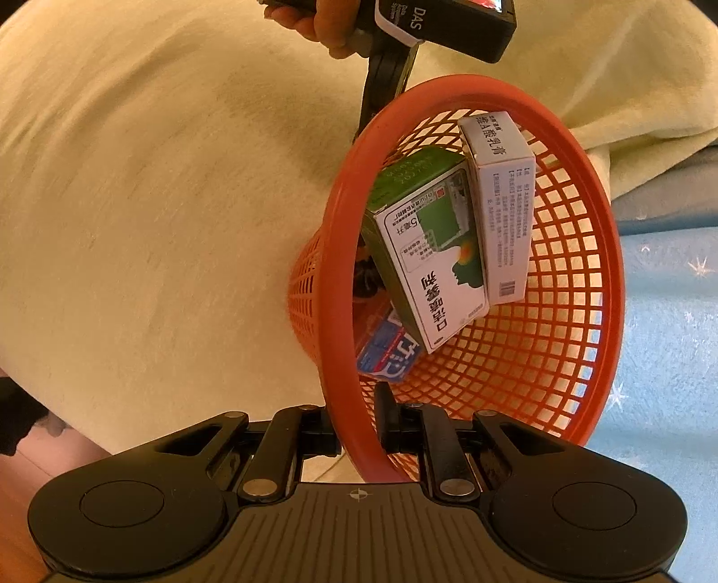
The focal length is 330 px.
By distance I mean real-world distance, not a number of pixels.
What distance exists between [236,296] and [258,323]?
27 millimetres

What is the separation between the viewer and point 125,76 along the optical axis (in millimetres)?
175

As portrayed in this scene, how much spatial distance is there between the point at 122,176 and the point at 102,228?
0.041m

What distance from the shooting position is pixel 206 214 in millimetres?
222

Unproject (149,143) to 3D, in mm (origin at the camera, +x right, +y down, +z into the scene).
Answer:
(-148, -131, 194)

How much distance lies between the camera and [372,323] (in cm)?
23.6

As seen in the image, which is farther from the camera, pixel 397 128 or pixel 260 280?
pixel 260 280

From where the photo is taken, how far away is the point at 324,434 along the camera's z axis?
89mm

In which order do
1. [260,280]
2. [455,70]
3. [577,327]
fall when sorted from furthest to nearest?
1. [455,70]
2. [260,280]
3. [577,327]

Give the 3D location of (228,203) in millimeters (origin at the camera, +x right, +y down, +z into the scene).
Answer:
(-89, -85, 230)

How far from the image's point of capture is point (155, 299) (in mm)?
206

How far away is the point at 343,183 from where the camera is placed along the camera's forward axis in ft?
0.291

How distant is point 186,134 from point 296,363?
20.8cm

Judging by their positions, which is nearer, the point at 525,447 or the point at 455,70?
the point at 525,447

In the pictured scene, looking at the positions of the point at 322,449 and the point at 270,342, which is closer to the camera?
the point at 322,449

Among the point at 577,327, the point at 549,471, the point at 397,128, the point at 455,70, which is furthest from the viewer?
the point at 455,70

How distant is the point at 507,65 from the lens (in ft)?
1.080

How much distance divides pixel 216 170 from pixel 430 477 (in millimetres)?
248

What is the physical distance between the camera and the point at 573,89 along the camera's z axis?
0.292m

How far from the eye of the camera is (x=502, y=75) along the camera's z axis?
0.346m

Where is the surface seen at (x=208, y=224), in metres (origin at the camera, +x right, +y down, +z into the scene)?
(-0.101, -0.068, 0.223)

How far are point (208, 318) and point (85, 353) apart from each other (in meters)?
0.100

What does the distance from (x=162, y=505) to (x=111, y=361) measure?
0.198 m
